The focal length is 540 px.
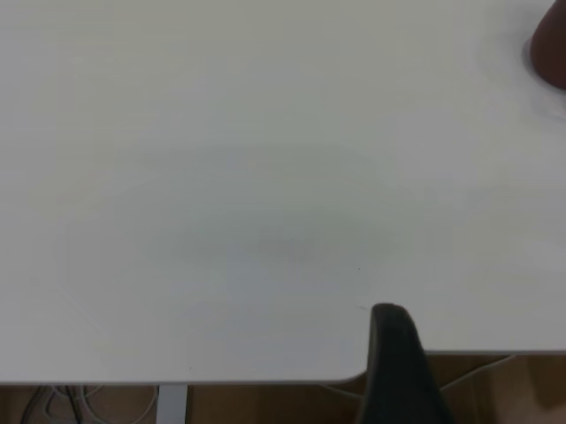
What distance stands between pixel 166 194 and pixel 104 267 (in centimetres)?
8.9

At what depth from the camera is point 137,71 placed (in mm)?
592

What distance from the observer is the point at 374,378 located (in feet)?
0.303

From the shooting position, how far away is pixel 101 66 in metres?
0.594

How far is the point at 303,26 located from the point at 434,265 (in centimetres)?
31.7

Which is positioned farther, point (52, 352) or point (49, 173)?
point (49, 173)

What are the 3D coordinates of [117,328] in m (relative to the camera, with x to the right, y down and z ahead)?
(-0.148, 0.095, 0.469)

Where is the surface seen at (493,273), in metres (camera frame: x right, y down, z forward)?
(0.187, 0.050, 0.499)

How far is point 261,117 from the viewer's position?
1.869 feet

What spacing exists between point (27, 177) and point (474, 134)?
0.450m

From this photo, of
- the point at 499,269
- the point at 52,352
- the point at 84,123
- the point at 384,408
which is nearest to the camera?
the point at 384,408

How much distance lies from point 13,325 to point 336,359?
27.7cm

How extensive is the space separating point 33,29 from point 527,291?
58.8cm

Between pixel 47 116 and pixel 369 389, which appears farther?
pixel 47 116

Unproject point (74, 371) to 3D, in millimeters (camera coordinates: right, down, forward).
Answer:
(-177, 127, 452)

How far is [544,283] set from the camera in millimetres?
496

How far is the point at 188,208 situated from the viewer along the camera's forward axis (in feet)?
1.711

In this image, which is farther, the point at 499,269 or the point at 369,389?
the point at 499,269

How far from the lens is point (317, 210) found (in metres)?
0.524

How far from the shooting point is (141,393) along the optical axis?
4.357 ft

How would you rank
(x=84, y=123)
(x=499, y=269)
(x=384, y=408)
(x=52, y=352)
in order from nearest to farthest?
(x=384, y=408) → (x=52, y=352) → (x=499, y=269) → (x=84, y=123)

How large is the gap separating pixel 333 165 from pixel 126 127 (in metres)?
0.216

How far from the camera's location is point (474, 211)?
1.729 ft
